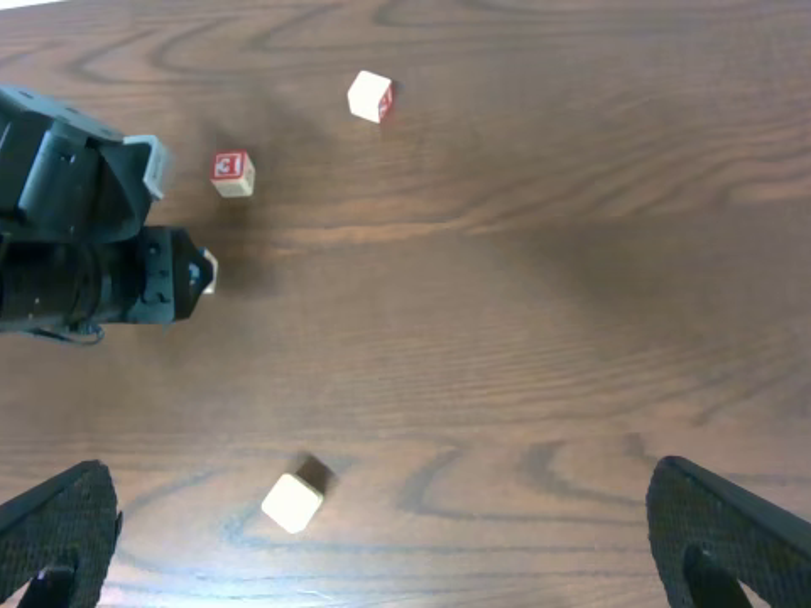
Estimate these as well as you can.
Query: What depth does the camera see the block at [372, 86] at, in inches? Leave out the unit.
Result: 19.6
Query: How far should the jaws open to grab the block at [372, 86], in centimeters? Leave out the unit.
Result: 4.0
